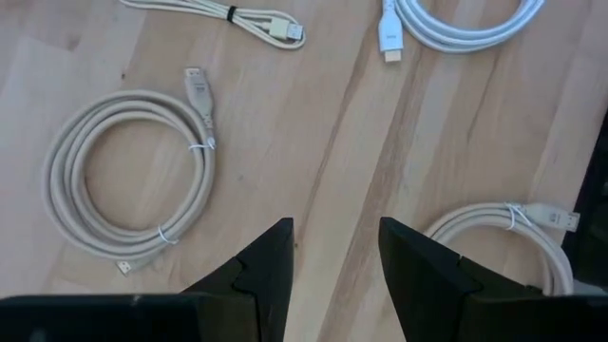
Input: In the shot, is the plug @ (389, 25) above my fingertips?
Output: Yes.
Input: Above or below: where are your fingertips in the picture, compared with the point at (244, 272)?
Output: Above.
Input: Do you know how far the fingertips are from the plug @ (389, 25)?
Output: About 22.2cm.
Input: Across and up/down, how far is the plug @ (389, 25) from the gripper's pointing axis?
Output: 6.1cm to the right, 8.6cm up.
